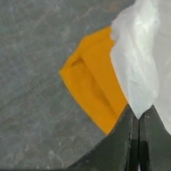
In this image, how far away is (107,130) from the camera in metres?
0.441

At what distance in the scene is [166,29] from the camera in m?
0.188

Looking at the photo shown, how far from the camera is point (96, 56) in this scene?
1.524 feet

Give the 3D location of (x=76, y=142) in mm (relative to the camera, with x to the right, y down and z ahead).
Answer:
(-10, 73, 449)

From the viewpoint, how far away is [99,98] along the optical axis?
0.450m

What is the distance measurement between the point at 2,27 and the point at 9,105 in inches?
4.81

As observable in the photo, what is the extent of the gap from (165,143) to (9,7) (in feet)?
1.555

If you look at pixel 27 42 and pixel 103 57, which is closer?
pixel 103 57

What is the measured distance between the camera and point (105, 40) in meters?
0.476

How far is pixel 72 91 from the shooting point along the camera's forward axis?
0.463 m

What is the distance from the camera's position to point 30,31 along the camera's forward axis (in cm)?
51.3

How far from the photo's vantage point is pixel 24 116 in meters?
0.473

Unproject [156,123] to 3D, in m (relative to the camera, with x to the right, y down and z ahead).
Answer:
(0.025, 0.013, 0.119)

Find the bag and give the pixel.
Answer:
(139,45)

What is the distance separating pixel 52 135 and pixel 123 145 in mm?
365

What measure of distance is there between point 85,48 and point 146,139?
380 millimetres
